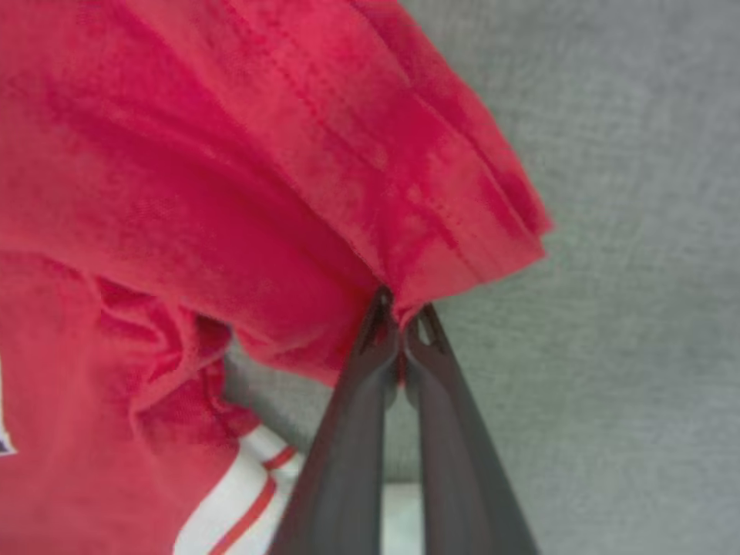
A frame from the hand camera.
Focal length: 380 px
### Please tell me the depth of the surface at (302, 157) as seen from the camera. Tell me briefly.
Looks like 8.5cm.

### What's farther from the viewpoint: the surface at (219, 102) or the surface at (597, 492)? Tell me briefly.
the surface at (597, 492)

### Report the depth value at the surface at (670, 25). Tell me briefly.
7.7cm from the camera.

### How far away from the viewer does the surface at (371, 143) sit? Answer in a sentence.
It's roughly 8.5cm from the lens.

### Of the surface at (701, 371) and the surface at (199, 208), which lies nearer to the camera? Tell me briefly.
Going with the surface at (199, 208).

